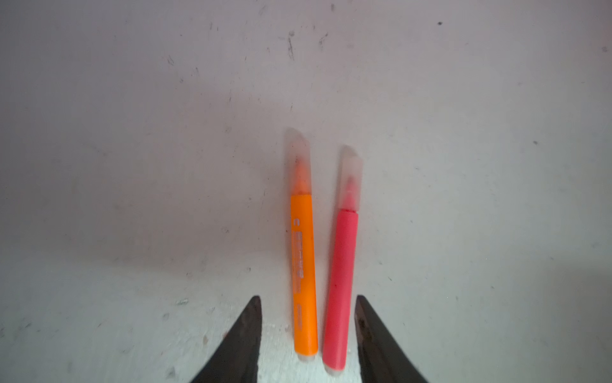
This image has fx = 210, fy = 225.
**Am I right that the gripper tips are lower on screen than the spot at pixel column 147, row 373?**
No.

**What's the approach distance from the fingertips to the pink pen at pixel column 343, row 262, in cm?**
4.8 centimetres along the approach axis.

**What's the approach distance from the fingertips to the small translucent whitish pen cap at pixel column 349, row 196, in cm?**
7.5 centimetres along the approach axis.

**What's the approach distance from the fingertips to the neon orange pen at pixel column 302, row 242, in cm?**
4.9 centimetres along the approach axis.

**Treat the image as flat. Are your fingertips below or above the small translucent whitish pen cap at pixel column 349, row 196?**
The fingertips appear below the small translucent whitish pen cap at pixel column 349, row 196 in the image.

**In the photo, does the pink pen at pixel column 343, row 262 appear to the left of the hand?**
no

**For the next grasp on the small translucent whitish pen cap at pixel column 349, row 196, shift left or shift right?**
The answer is right.

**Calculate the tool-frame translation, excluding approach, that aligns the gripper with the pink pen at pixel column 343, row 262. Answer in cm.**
Move 2.5 centimetres right and 2.1 centimetres down.

